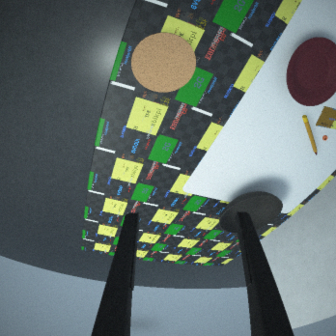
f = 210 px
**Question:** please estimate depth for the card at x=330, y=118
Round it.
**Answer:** 38 centimetres.

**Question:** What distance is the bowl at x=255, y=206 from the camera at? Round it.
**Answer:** 60 centimetres.

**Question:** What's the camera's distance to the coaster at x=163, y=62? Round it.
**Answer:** 31 centimetres.

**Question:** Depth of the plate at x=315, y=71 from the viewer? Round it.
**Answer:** 31 centimetres.

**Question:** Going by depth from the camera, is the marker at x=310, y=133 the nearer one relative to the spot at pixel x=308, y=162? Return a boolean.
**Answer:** True

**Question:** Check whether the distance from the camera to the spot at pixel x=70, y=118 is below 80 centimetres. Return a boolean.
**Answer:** False

